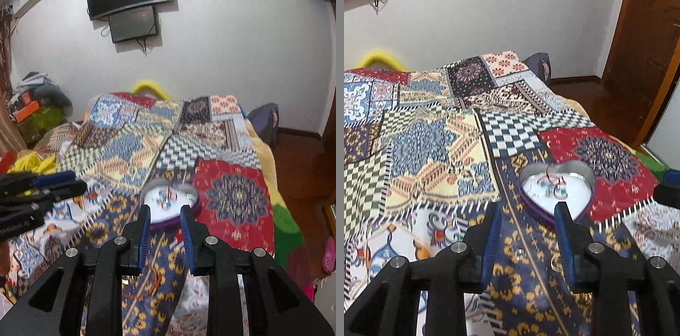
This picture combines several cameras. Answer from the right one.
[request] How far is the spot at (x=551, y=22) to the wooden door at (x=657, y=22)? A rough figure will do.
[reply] Roughly 892 millimeters.
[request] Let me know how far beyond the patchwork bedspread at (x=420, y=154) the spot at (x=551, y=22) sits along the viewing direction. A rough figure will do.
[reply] Roughly 1030 millimeters.
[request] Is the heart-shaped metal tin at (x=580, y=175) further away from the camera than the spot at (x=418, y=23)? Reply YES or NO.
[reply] NO.
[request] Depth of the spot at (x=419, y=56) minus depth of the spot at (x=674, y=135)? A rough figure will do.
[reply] Roughly 180 millimeters.
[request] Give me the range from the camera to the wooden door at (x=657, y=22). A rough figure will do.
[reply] Roughly 1042 millimeters.
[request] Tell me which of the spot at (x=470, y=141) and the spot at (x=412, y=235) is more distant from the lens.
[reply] The spot at (x=470, y=141).
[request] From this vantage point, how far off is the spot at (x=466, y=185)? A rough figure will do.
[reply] Roughly 282 millimeters.
